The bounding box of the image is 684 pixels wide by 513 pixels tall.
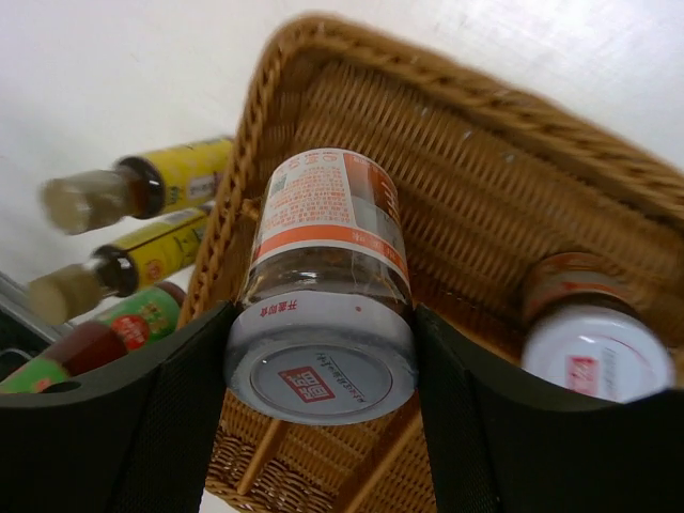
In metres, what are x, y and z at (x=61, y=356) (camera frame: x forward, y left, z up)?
(0.289, 0.196, -0.065)

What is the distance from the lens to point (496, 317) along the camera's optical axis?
0.984ft

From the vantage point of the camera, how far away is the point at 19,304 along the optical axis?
0.47 meters

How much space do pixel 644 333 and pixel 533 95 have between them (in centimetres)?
12.2

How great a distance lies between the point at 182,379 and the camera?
0.10m

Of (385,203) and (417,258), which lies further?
(417,258)

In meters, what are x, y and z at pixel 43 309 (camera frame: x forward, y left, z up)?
(0.226, 0.163, -0.025)

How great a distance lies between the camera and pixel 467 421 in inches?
3.28

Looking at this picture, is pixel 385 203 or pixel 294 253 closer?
pixel 294 253

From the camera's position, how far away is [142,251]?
0.27m

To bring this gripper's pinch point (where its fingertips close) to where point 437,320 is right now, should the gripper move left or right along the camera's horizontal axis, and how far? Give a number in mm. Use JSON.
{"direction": "right", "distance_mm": 34}

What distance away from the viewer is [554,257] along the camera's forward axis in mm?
267

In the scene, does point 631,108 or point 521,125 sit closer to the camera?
point 521,125

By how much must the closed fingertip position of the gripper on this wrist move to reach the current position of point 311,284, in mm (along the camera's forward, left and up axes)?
(-31, 2, 10)

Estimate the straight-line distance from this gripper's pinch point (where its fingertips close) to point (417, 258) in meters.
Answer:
0.17

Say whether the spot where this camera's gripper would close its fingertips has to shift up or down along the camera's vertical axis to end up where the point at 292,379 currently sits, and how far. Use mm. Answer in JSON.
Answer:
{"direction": "down", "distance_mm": 18}

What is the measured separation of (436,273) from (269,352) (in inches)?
8.18

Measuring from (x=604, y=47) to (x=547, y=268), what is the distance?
129 millimetres

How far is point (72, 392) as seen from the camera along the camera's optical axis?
0.07 m

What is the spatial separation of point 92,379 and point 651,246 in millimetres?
295

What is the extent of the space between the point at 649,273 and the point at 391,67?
0.664 ft

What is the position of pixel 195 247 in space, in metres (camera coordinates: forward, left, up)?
(0.311, 0.110, 0.012)

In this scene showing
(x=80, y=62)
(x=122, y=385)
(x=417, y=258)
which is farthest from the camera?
(x=80, y=62)

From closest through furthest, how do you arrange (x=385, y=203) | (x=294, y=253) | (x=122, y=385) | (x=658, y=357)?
(x=122, y=385) → (x=294, y=253) → (x=385, y=203) → (x=658, y=357)

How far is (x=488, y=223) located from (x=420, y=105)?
90 mm

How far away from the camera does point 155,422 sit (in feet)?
0.27

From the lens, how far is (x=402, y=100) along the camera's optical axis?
0.882 ft
